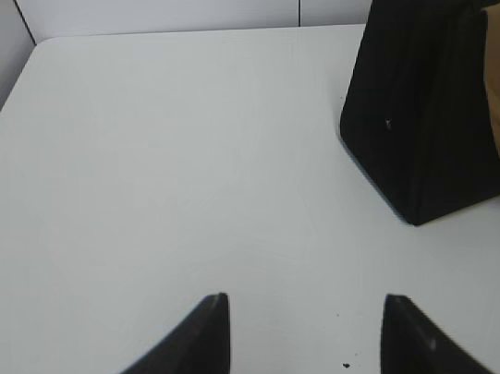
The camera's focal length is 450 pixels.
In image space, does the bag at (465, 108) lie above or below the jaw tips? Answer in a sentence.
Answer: In the 2D image, the bag at (465, 108) is above the jaw tips.
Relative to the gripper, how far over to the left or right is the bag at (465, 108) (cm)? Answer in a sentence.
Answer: To line the gripper up with the bag at (465, 108), it needs to move 10.9 cm right.
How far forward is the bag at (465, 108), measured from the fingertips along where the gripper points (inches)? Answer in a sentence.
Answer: Depth-wise, along the approach, the bag at (465, 108) lies in front of the fingers by 8.3 in.
